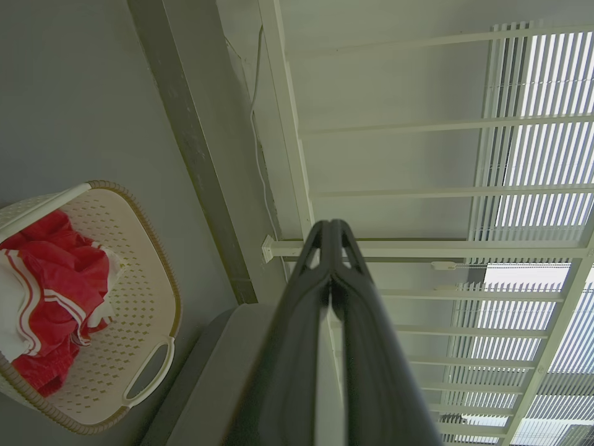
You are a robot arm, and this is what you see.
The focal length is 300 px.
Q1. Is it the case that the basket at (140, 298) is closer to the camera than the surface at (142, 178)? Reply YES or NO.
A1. YES

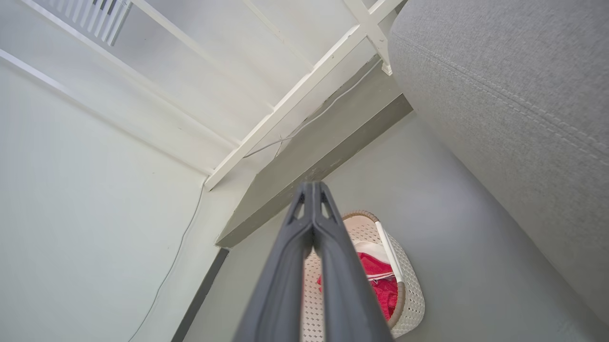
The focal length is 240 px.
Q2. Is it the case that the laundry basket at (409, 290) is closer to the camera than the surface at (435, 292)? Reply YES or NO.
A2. YES

